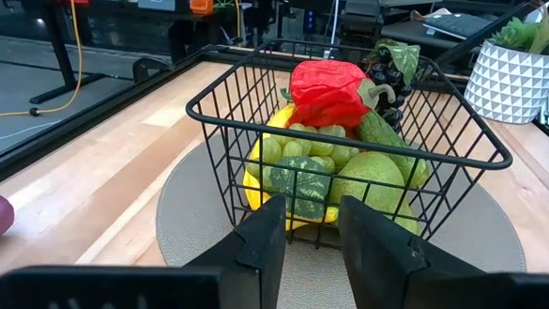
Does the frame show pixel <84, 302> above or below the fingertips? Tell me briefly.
In the frame, pixel <84, 302> is below the fingertips.
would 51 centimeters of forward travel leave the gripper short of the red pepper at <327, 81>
no
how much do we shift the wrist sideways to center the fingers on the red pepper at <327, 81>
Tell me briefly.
Probably 3.1 centimeters right.
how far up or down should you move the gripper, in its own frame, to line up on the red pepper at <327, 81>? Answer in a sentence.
It's 2.2 centimeters up.
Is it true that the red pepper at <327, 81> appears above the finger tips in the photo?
Yes.
